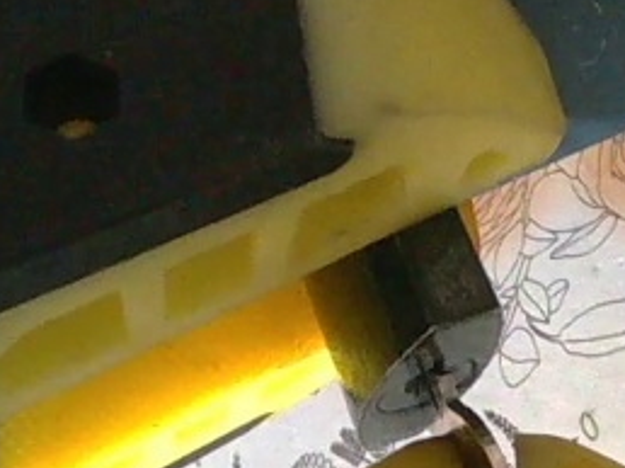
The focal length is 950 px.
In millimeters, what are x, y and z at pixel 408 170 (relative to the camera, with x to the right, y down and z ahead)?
(8, -5, 78)

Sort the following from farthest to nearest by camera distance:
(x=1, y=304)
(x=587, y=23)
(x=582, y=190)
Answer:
1. (x=582, y=190)
2. (x=587, y=23)
3. (x=1, y=304)

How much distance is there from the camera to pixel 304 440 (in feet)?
0.65

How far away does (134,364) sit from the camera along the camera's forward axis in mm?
104

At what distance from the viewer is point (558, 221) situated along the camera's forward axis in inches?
6.32

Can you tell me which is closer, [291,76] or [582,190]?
[291,76]

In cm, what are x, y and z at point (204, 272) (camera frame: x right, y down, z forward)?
(-0.8, 0.3, 7.4)

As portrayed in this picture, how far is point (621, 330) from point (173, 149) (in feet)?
0.34

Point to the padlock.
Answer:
[427, 311]

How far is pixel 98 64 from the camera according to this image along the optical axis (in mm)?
64

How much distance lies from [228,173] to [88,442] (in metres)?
0.05

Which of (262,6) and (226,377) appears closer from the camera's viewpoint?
(262,6)

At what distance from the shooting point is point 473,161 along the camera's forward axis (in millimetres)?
85

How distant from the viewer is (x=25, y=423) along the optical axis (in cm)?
10.2

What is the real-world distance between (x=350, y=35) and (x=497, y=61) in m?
0.02

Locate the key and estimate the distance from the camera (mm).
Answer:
[480, 457], 86 mm

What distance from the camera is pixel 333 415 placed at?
19.3 centimetres

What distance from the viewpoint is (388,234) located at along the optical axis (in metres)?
0.09
